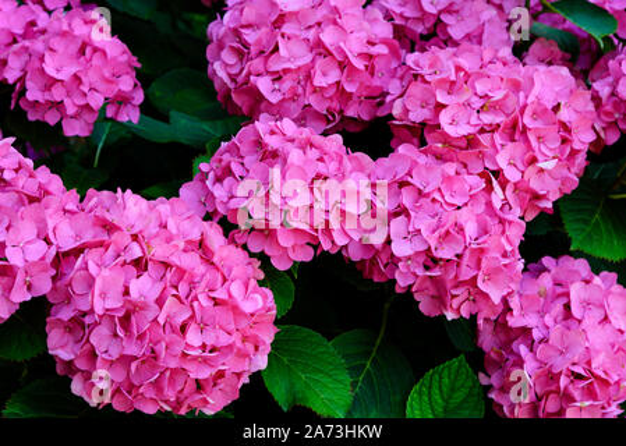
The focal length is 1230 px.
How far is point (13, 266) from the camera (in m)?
0.758
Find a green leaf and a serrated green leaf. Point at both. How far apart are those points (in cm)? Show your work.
Green leaf: at (184, 128), depth ≈ 99.7 cm
Serrated green leaf: at (307, 372), depth ≈ 85.6 cm
Offset in the image plane ≈ 20.6 cm
Depth offset = 99.7 − 85.6 = 14.1 cm
Total distance = √(offset in the image plane² + depth offset²) = √(20.6² + 14.1²) = 25.0 cm
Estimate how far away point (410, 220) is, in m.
0.824
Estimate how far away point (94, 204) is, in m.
0.810
